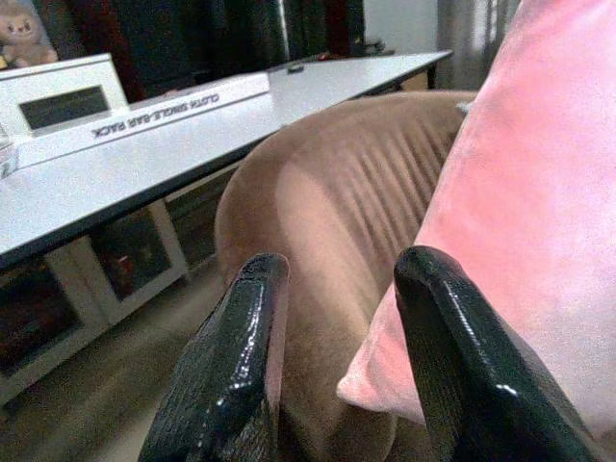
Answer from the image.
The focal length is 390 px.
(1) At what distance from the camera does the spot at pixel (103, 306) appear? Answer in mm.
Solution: It's 1202mm away.
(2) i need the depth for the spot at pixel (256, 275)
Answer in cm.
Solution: Roughly 7.9cm.
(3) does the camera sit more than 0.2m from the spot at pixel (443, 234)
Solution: Yes.
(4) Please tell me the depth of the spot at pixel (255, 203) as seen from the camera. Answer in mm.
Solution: Its depth is about 536mm.
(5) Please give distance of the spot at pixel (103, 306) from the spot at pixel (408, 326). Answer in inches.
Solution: roughly 51.6in
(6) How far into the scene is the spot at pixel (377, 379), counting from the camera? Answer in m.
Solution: Maybe 0.298m.
